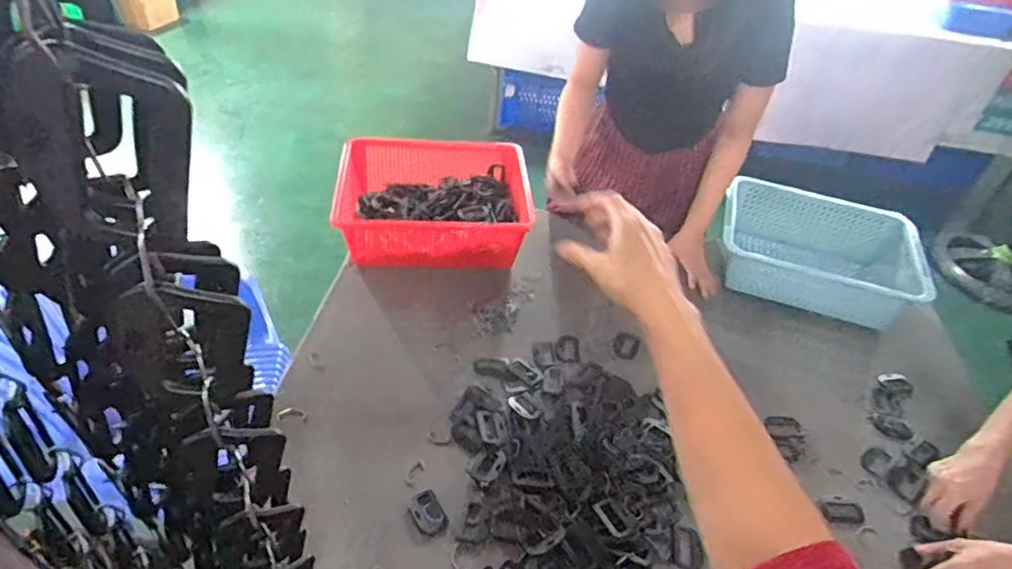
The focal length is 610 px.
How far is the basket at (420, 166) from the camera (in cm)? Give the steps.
Edge pixels: (330, 209), (535, 210)
True size: about 43.1 cm
Size in the image = sqrt((535 - 330)^2 + (210 - 209)^2) = 205 px
Distance from the camera = focal length * true size / size in the image = 610 * 43.1 / 205 = 128.2 cm
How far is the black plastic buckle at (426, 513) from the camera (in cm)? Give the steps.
Edge pixels: (417, 493), (438, 534)
True size: about 6.4 cm
Size in the image = sqrt((438 - 417)^2 + (534 - 493)^2) = 46 px
Distance from the camera = focal length * true size / size in the image = 610 * 6.4 / 46 = 84.9 cm
